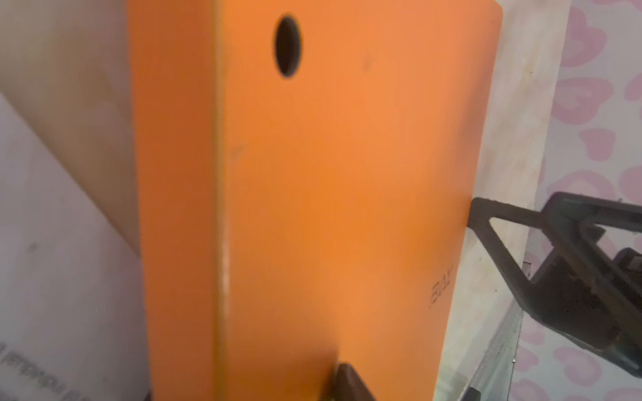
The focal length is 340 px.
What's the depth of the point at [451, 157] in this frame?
The point at [451, 157] appears at a camera distance of 18.2 centimetres.
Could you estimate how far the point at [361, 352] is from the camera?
Along the camera's viewing axis, the point at [361, 352] is 11.4 centimetres out.
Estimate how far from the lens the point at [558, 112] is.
The range from the camera to the point at [558, 112] is 46.6 centimetres.
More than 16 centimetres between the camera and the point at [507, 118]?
Yes
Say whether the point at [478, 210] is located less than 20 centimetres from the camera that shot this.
No
